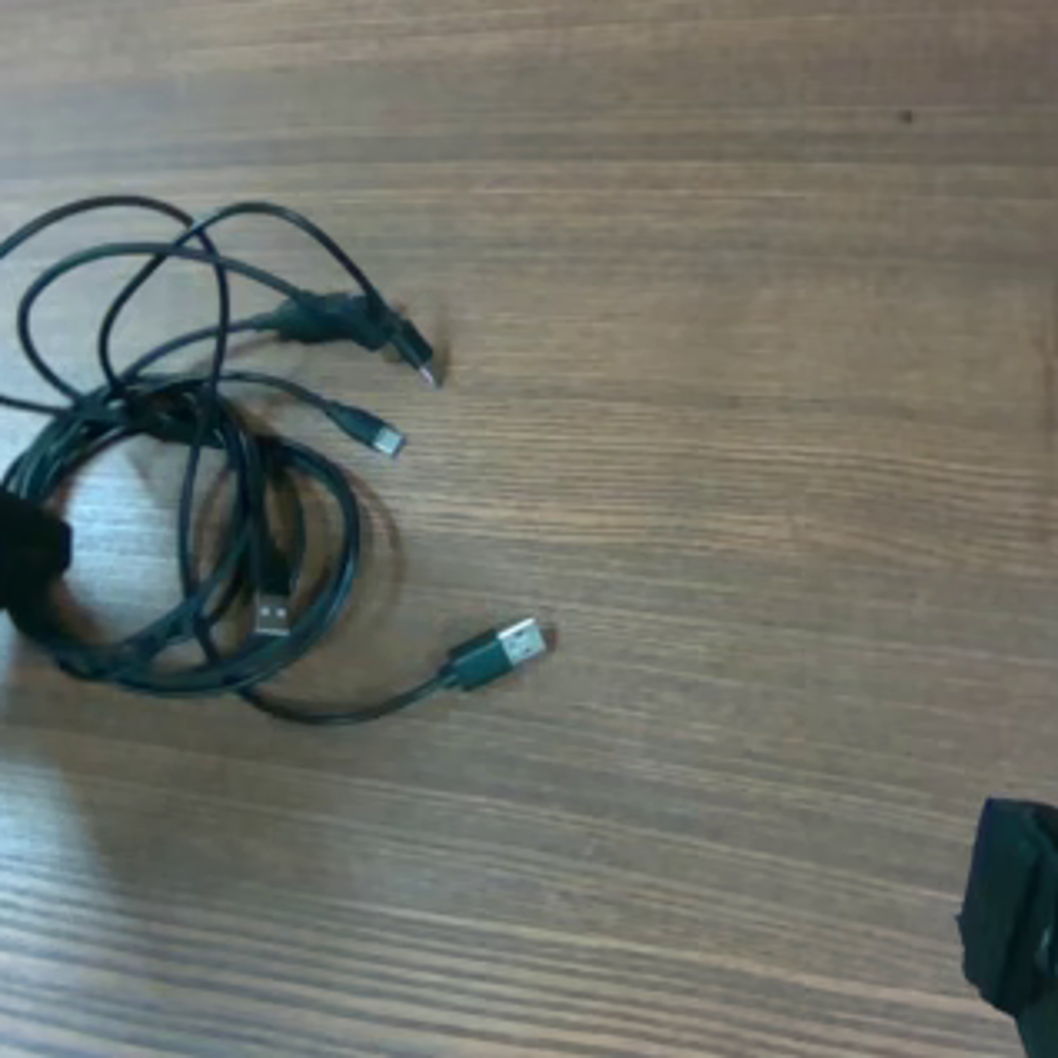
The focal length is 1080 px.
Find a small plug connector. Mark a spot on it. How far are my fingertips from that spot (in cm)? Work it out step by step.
Where the fingertips would meet: pixel (472, 853), depth ≈ 9.5 cm
Small plug connector: pixel (497, 653), depth ≈ 34.2 cm
Forward = object depth - fingertip depth = 34.2 - 9.5 = 24.7 cm
Right of the fingertips ≈ 0.7 cm
Down from the fingertips ≈ 2.7 cm
Straight-line distance = √(forward² + right² + down²) = √(24.7² + 0.7² + 2.7²) = 24.9 cm
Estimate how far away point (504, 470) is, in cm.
37.0
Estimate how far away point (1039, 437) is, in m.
0.34
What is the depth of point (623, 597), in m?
0.34
